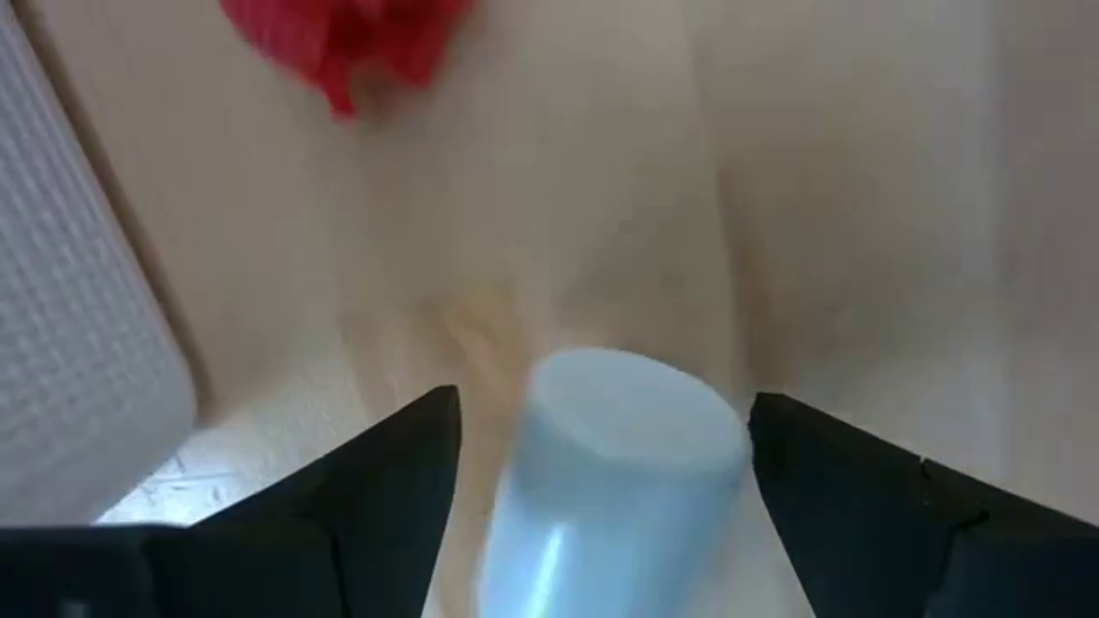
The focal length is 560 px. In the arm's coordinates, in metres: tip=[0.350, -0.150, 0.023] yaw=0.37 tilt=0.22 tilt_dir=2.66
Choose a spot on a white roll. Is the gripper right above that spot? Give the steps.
White roll: at (610, 464)
Spot straight below the gripper: (605, 410)
Gap right in the picture: about 0.002 m
Gap up in the picture: about -0.004 m
Picture right, in the arm's axes = (cos(yaw), sin(yaw)) = (cos(0.37), sin(0.37)) = (0.932, 0.362)
Picture up, in the arm's axes = (-sin(yaw), cos(yaw)) = (-0.362, 0.932)
Move = gap right * picture right + gap up * picture up = 0.002 * (0.932, 0.362) + (-0.004) * (-0.362, 0.932) = (0.003, -0.003) m
Target = tip + move = (0.350, -0.150) + (0.003, -0.003) = (0.353, -0.153) m
Length of the move = sqrt(0.003^2 + (-0.003)^2) = 0.004 m
Lined up (within 0.02 m)? 0.004 < 0.02, so yes
